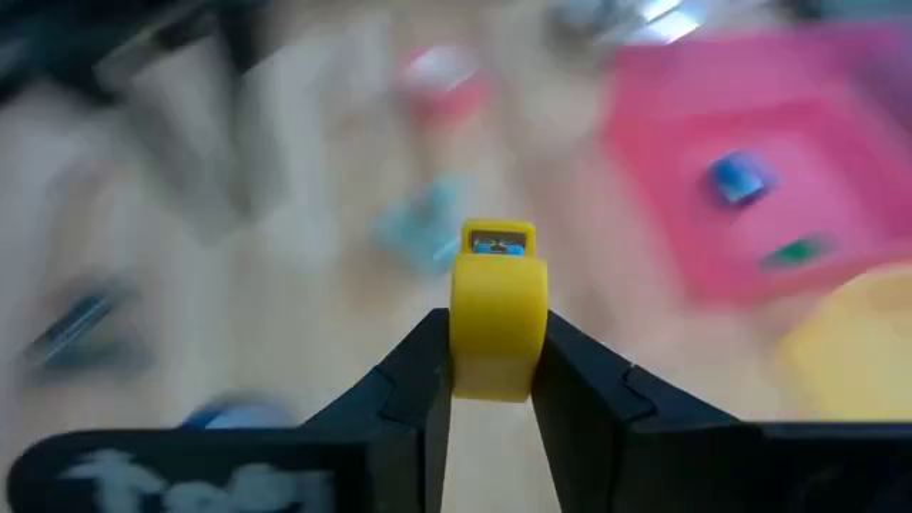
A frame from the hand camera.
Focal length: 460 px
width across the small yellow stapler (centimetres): 1.8
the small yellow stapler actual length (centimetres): 3.8
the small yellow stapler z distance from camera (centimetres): 8.5
